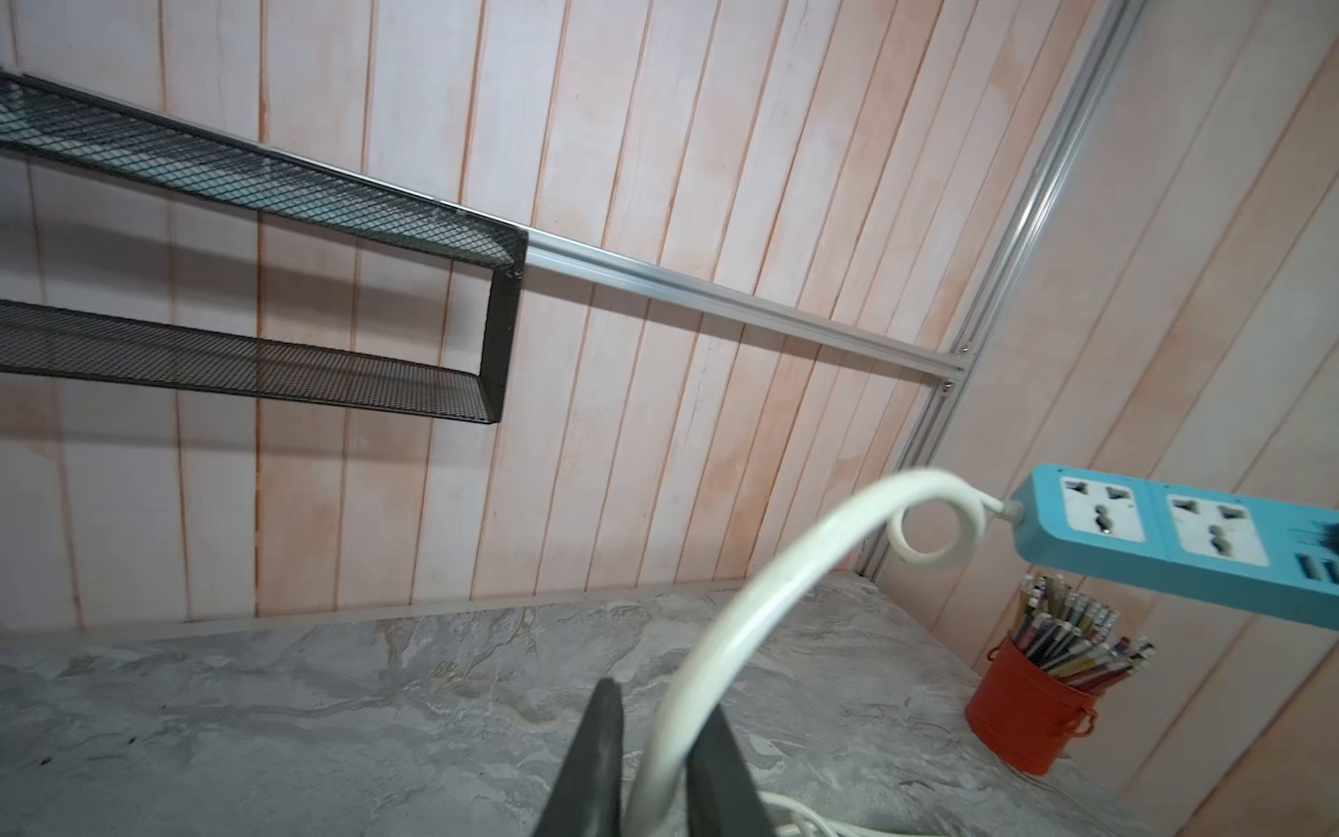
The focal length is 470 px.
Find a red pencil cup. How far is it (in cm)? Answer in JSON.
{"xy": [1025, 713], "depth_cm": 52.2}
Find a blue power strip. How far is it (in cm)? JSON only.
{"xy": [1160, 521], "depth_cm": 25.2}
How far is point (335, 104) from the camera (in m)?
0.34
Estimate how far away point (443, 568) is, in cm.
51.6
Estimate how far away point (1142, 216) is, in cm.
60.2
